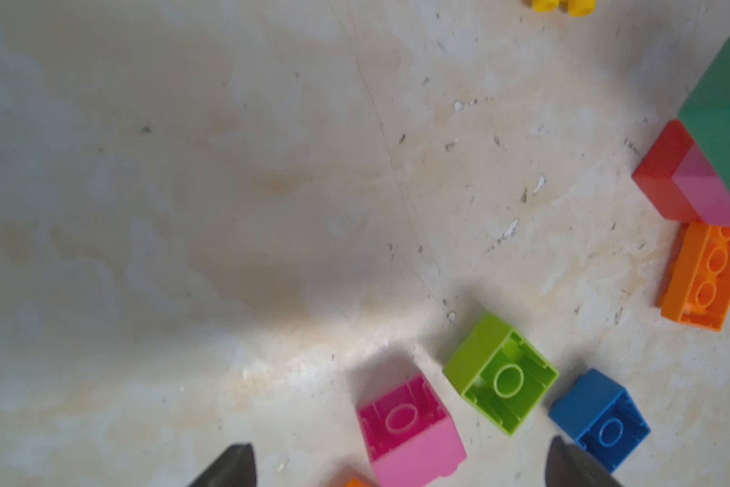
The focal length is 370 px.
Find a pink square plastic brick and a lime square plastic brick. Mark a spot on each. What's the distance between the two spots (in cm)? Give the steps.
Pink square plastic brick: pixel (415, 448), depth ≈ 12.9 cm
Lime square plastic brick: pixel (500, 373), depth ≈ 15.1 cm
Offset across the image ≈ 3.9 cm
Depth offset = 15.1 − 12.9 = 2.2 cm
Distance = √(offset across the image² + depth offset²) = √(3.9² + 2.2²) = 4.5 cm
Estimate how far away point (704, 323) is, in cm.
18.4
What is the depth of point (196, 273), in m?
0.124
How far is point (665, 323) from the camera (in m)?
0.191
